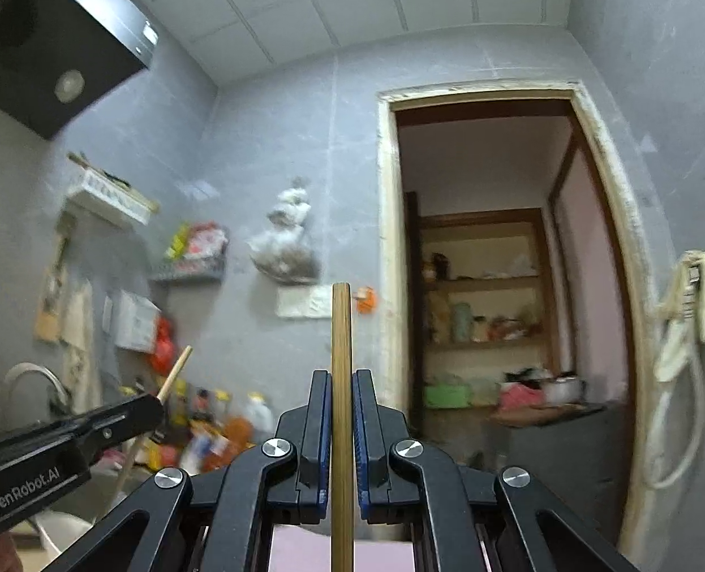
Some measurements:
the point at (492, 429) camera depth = 1.28 m.
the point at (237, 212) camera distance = 1.12 m.
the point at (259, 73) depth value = 1.34 m.
